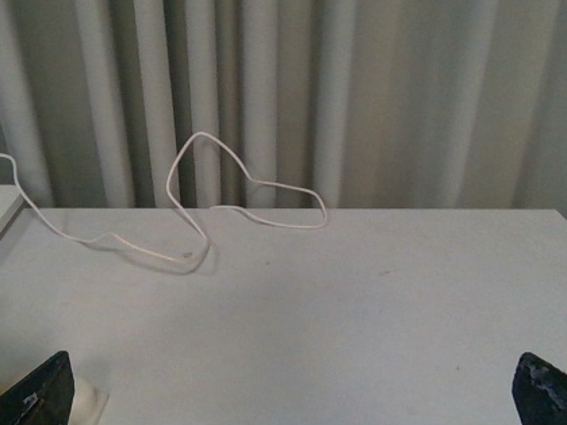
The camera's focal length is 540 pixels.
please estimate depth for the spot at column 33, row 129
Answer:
57.7 cm
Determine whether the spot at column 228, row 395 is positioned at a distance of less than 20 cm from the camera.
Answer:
no
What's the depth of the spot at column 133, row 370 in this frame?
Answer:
37.1 cm
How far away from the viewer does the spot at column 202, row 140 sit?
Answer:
56.6 cm
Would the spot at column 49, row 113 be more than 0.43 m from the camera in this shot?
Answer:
yes
